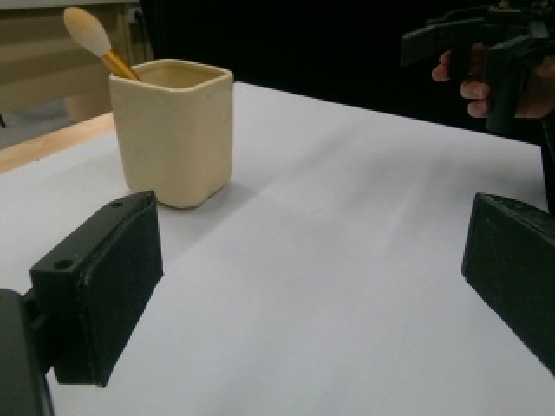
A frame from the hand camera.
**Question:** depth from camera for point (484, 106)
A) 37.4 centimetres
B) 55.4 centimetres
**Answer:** A

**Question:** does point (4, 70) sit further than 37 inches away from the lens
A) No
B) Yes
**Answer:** B

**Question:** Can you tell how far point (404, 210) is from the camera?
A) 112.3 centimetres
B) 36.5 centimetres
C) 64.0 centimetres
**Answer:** B

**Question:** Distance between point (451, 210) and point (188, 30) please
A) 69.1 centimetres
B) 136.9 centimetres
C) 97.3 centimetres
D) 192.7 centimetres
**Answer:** C

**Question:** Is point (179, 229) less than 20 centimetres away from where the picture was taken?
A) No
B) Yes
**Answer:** A

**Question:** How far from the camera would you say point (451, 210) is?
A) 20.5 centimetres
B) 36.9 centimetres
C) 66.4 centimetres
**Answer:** B

